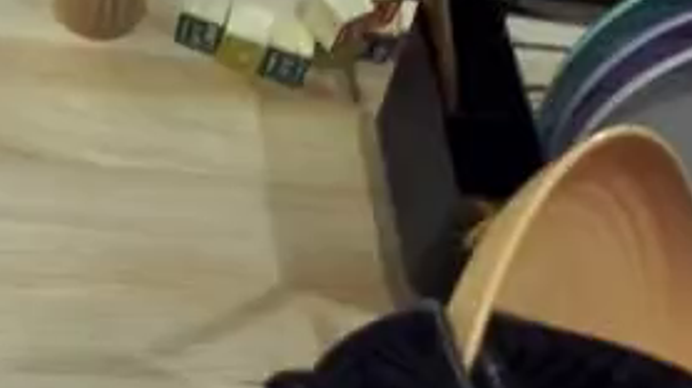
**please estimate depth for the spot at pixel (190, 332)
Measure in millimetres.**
506

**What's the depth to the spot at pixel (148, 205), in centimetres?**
54.3

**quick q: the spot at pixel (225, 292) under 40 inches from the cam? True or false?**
true

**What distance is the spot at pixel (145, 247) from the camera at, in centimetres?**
52.6

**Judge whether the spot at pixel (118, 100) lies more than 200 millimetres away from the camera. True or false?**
true

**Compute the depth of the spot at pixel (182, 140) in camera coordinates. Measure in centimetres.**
57.9

